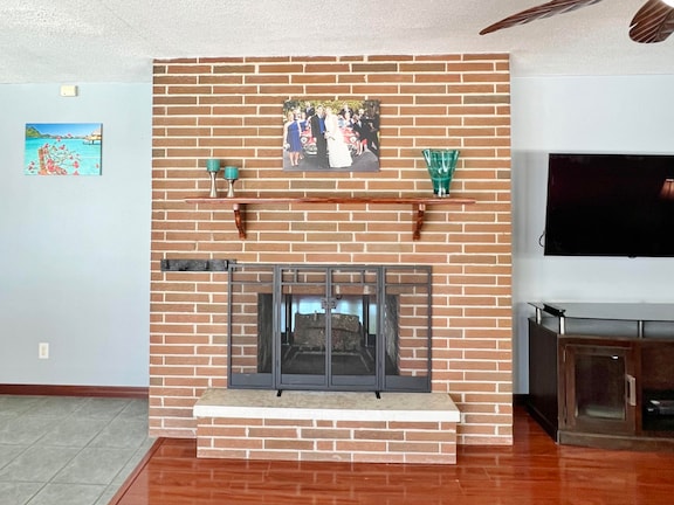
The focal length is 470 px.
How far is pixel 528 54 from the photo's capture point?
2.65 m

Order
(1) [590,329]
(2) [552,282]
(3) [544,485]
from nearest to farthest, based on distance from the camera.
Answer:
(3) [544,485] → (1) [590,329] → (2) [552,282]

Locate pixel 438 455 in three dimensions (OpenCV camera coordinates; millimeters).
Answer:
(503, 1008, 2336)

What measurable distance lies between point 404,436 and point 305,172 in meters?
1.48

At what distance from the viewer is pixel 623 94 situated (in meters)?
3.03

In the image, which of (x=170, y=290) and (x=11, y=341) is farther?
(x=11, y=341)

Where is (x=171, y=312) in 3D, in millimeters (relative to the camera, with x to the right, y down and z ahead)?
(-929, 339, 2649)

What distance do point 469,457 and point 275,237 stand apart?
5.06 ft

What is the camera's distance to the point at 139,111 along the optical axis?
3.20 metres

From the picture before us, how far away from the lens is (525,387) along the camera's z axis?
10.3 feet

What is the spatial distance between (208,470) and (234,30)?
6.94 ft

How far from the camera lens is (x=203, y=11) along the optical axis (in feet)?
6.88

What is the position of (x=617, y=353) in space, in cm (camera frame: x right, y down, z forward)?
(148, 54, 249)

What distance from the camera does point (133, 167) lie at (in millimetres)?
3212

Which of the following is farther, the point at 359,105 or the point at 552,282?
the point at 552,282

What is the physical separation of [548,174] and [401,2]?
137 centimetres

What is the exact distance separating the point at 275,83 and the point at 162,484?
2.09 metres

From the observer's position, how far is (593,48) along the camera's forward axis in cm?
257

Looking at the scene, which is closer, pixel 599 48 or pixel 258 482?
pixel 258 482

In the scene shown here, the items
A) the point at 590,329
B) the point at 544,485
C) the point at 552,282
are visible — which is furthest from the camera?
the point at 552,282

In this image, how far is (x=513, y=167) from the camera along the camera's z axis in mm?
3096

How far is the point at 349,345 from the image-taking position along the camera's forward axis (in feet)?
8.72

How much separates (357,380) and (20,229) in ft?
8.30
